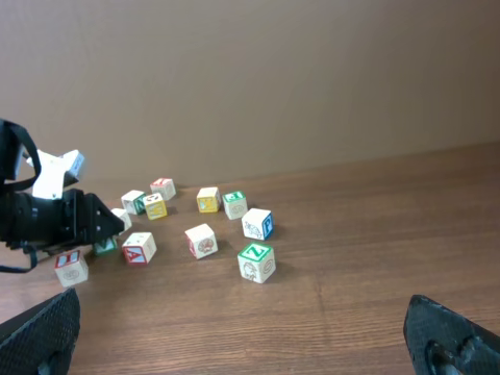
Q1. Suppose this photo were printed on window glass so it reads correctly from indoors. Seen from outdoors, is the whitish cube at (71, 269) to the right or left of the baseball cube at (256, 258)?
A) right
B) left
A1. A) right

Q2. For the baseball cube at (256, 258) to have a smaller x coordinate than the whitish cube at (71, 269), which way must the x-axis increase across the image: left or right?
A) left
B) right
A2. A) left

